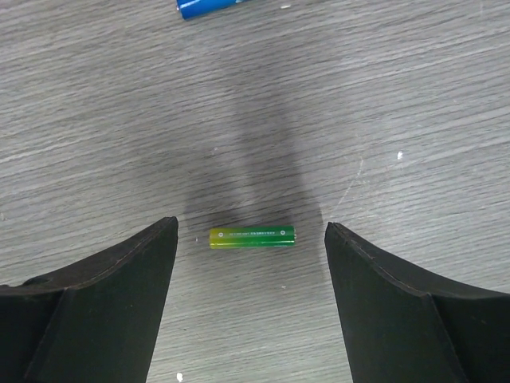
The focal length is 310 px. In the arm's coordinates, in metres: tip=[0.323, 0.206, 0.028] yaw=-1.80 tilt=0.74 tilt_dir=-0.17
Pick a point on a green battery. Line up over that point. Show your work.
Green battery: at (269, 235)
Spot straight below the gripper: (251, 224)
Offset right in the image ≈ 0.009 m
Offset up in the image ≈ -0.005 m
Image right, in the arm's axes = (cos(yaw), sin(yaw)) = (cos(-1.80), sin(-1.80)) = (-0.227, -0.974)
Image up, in the arm's axes = (-sin(yaw), cos(yaw)) = (0.974, -0.227)
Move = offset right × image right + offset up × image up = 0.009 × (-0.227, -0.974) + (-0.005) × (0.974, -0.227) = (-0.007, -0.008) m
Target = tip + move = (0.323, 0.206) + (-0.007, -0.008) = (0.316, 0.198) m
Distance to move = √((-0.007)² + (-0.008)²) = 0.011 m
Lined up already (within 0.02 m)? 0.011 < 0.02, so yes
